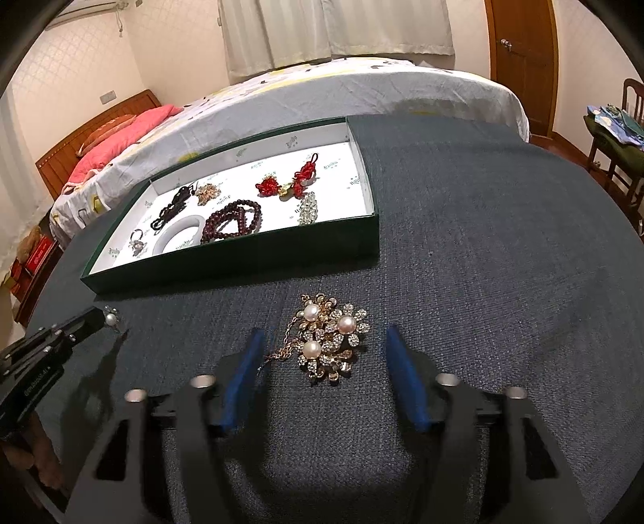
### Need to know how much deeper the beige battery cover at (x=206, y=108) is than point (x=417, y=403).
Can't see any beige battery cover.

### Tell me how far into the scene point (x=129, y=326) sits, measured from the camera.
About 6.5 inches.

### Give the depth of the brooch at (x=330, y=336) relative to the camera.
About 4.7 inches.

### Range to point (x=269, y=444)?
About 3.9 inches.

